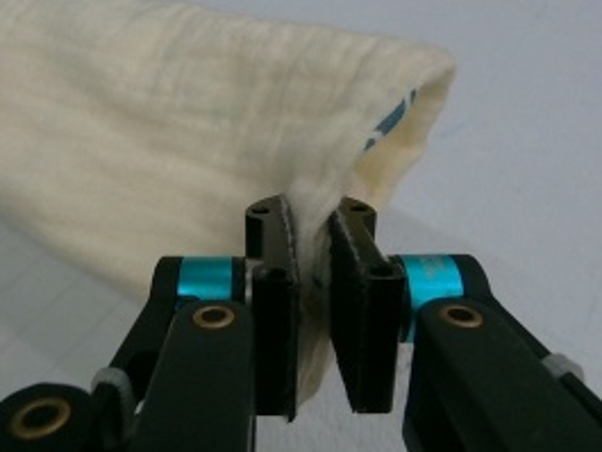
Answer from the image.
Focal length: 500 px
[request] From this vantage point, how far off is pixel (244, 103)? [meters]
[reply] 0.123m.
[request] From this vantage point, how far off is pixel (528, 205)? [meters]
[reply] 0.207m.
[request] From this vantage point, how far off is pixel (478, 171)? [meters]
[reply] 0.217m.
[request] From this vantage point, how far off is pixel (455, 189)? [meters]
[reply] 0.211m.
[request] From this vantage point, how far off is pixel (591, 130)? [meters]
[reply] 0.235m.
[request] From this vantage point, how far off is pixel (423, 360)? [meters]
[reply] 0.070m.
